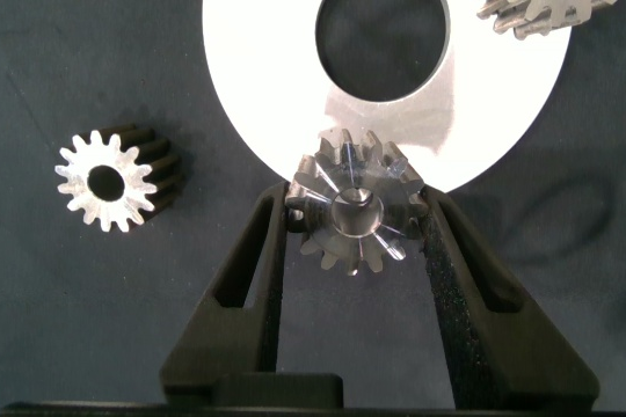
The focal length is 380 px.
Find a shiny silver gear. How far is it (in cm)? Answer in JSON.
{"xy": [352, 197], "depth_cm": 11.1}
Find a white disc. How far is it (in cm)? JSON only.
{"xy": [456, 123], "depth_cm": 15.0}
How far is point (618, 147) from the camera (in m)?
0.156
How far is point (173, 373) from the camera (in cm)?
6.6
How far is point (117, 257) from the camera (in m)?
0.186
